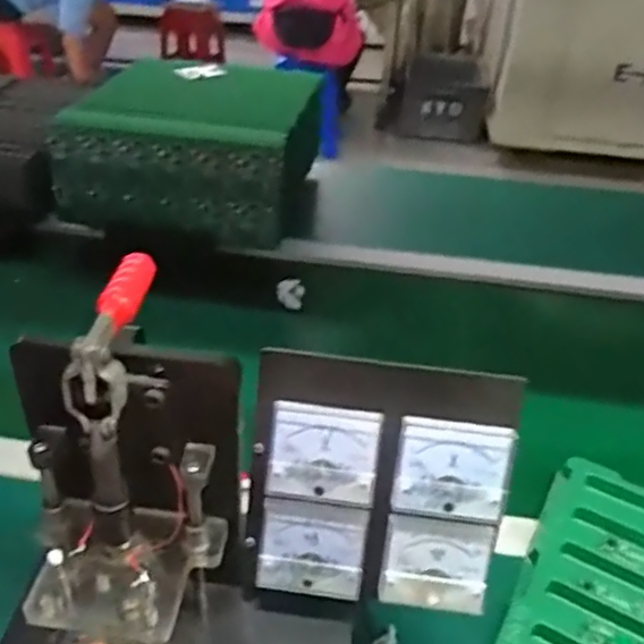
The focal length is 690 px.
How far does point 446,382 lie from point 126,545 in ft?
0.68

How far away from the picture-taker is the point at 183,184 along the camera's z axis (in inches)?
34.13

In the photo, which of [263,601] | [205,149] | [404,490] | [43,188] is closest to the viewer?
[404,490]

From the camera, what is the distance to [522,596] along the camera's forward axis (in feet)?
1.65

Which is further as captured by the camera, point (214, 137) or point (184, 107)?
point (184, 107)

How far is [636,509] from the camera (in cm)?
59.1

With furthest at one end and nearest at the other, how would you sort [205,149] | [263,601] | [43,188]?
[43,188] > [205,149] > [263,601]

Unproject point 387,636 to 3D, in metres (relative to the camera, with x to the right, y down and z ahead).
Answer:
(0.046, 0.221, 0.478)

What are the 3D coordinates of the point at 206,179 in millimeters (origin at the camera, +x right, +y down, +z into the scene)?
(-145, -178, 861)

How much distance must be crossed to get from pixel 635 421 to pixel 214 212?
1.790ft

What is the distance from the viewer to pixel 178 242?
932 millimetres

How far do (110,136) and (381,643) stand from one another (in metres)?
0.67

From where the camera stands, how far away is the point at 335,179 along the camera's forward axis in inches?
45.80

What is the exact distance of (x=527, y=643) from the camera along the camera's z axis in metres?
0.48

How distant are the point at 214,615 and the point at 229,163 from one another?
56.4 cm

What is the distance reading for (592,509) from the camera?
0.59 metres

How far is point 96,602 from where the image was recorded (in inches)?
14.67

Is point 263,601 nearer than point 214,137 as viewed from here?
Yes

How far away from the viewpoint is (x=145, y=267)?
0.38 metres

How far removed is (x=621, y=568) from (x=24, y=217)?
33.98 inches

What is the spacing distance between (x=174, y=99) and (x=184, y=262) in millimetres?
263

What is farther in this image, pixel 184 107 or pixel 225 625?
pixel 184 107

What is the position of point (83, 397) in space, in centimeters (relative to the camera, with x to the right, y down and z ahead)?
(-11.3, 3.6, 31.7)
